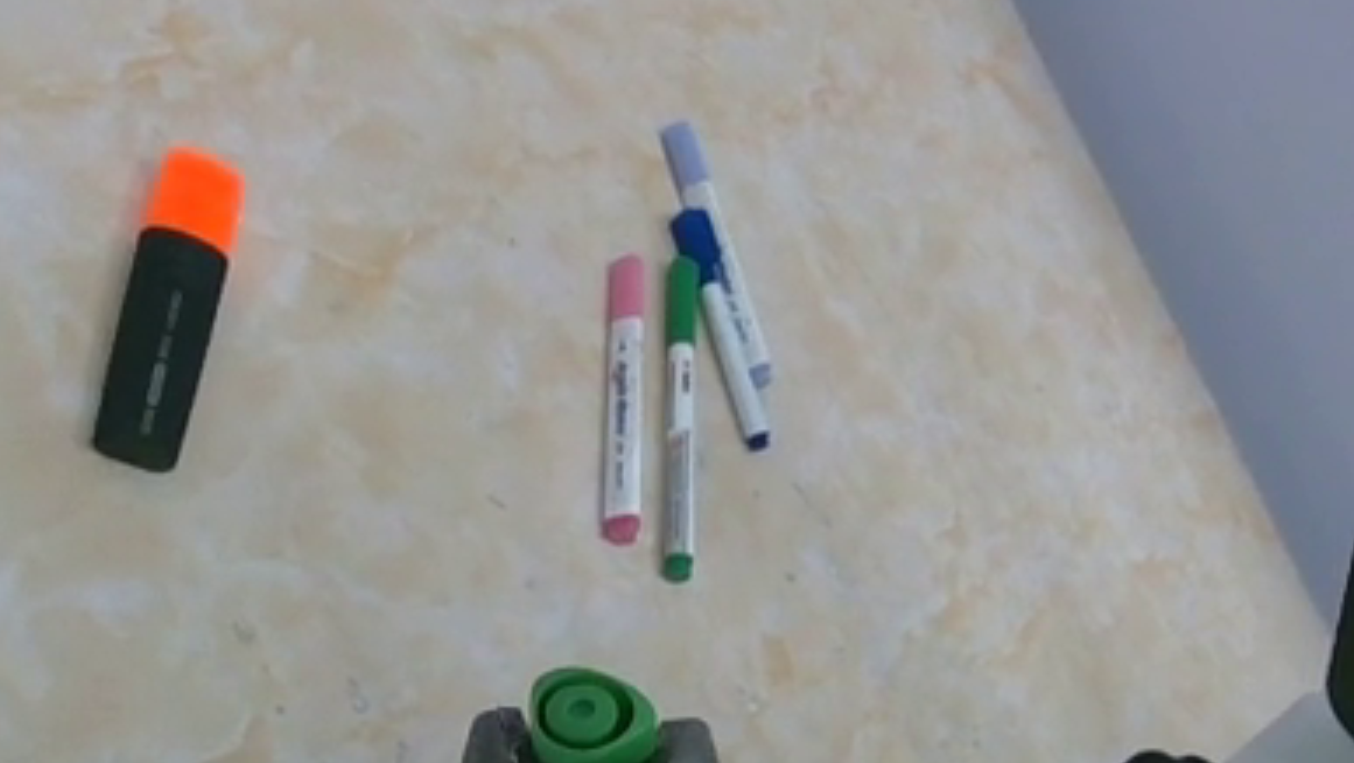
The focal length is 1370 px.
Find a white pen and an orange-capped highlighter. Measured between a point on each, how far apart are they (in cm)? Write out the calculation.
White pen: at (687, 155), depth ≈ 58.3 cm
Orange-capped highlighter: at (180, 260), depth ≈ 40.6 cm
Difference across the image ≈ 18.4 cm
Depth difference = 58.3 − 40.6 = 17.7 cm
Distance = √(difference across the image² + depth difference²) = √(18.4² + 17.7²) = 25.5 cm
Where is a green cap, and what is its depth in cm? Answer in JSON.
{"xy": [593, 722], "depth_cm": 13.2}
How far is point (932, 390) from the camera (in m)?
0.64
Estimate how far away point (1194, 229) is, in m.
0.84
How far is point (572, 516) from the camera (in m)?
0.48
